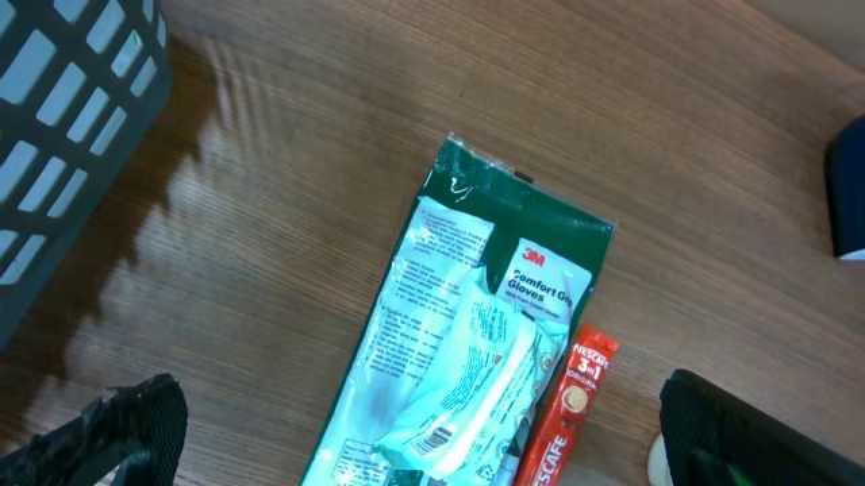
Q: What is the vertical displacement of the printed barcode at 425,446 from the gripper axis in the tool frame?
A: down: 13.4 cm
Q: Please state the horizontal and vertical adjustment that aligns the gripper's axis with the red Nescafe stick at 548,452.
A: right: 7.5 cm; down: 17.6 cm
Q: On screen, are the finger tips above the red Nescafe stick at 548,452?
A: yes
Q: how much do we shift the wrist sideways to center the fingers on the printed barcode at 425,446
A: left: 0.4 cm
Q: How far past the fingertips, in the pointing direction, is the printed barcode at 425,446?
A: ~9.6 cm
